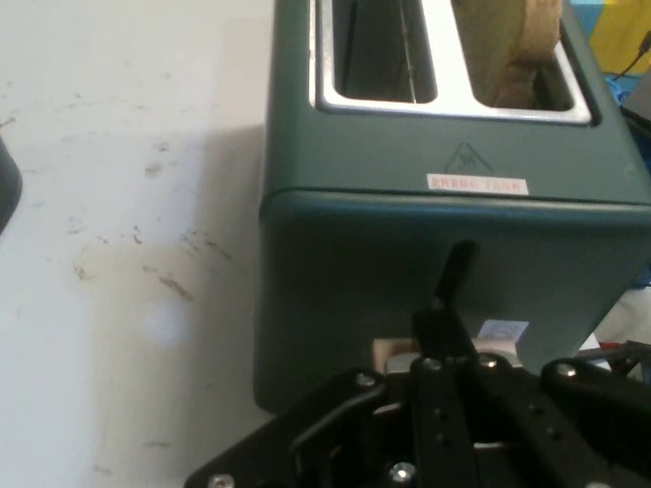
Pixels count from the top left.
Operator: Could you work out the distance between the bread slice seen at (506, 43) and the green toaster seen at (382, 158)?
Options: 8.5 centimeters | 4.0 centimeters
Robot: 8.5 centimeters
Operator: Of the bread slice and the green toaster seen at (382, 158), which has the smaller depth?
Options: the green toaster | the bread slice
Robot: the green toaster
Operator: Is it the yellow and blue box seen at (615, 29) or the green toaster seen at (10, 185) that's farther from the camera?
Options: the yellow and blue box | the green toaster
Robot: the yellow and blue box
